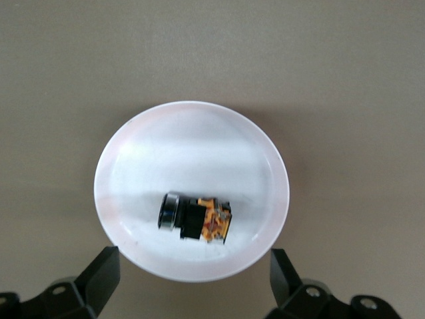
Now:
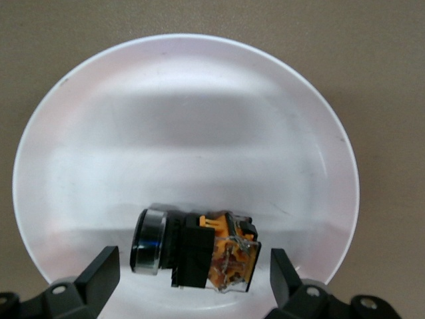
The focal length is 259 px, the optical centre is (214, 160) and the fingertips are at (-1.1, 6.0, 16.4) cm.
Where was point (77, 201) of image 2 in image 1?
[125, 187]
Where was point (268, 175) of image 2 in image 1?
[239, 176]
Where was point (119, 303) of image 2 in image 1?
[147, 250]
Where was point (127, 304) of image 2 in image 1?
[152, 251]
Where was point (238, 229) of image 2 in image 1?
[220, 207]
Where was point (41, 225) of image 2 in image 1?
[105, 199]
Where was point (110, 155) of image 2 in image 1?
[147, 161]
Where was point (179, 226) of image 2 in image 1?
[186, 204]
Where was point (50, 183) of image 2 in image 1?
[111, 176]
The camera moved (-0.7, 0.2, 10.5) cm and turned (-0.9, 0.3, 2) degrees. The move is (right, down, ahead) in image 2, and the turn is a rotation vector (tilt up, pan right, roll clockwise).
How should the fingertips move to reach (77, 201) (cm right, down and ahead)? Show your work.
Match in image 1: (125, 187)
Lens distortion: small
Corrected for the turn = (125, 187) rotated by (0.9, -0.3, -2) degrees = (125, 186)
Disparity in x = 125 - 77 = 48 px
Pixels from centre = 125 - 214 = -89 px
Depth = (focal length * move right - pixels from centre * move ahead) / disparity = (259 * (-0.7) - (-89) * 10.5) / 48 = (-181.3 - (-934.5)) / 48 = 753.2 / 48 = 15.7 cm
Right of the camera = (x - centre x) * depth / focal length = (77 - 214) * 15.7 / 259 = -8.3 cm
Down from the camera = (y - centre y) * depth / focal length = (201 - 160) * 15.7 / 259 = 2.5 cm
From the fingertips = (right, down, depth) - fingertips = (-8.3, 2.5, 15.7) - (-1.1, 6.0, 16.4) = (-7.2, -3.5, -0.7) cm
Between the fingers? no
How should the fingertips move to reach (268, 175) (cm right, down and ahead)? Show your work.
Match in image 1: (239, 176)
Lens distortion: small
Corrected for the turn = (239, 176) rotated by (0.9, -0.3, -2) degrees = (238, 171)
Disparity in x = 238 - 268 = -30 px
Pixels from centre = 238 - 214 = 24 px
Depth = (focal length * move right - pixels from centre * move ahead) / disparity = (259 * (-0.7) - 24 * 10.5) / (-30) = (-181.3 - 252) / (-30) = -433.3 / (-30) = 14.4 cm
Right of the camera = (x - centre x) * depth / focal length = (268 - 214) * 14.4 / 259 = 3.0 cm
Down from the camera = (y - centre y) * depth / focal length = (175 - 160) * 14.4 / 259 = 0.8 cm
From the fingertips = (right, down, depth) - fingertips = (3.0, 0.8, 14.4) - (-1.1, 6.0, 16.4) = (4.1, -5.2, -2.0) cm
Between the fingers? no
